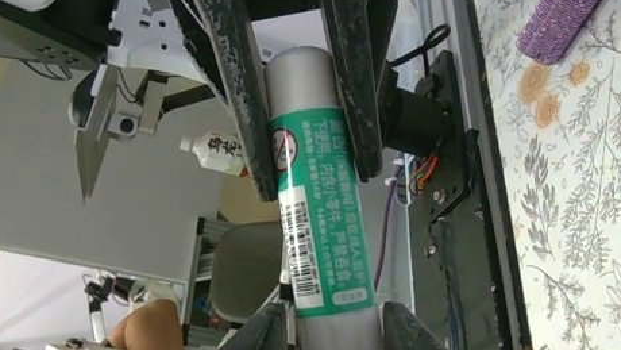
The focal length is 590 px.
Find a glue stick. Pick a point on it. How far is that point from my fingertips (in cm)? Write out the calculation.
Where the fingertips would meet: at (334, 311), depth: about 14.9 cm
Glue stick: at (321, 218), depth: about 13.2 cm
Forward = object depth - fingertip depth = 13.2 - 14.9 = -1.7 cm
Right of the fingertips: about -0.3 cm
Down from the fingertips: about -2.3 cm
Distance = sqrt(forward^2 + right^2 + down^2) = sqrt((-1.7)^2 + (-0.3)^2 + (-2.3)^2) = 2.9 cm
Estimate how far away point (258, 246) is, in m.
1.823
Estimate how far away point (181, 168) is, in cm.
267.3
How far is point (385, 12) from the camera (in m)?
0.180
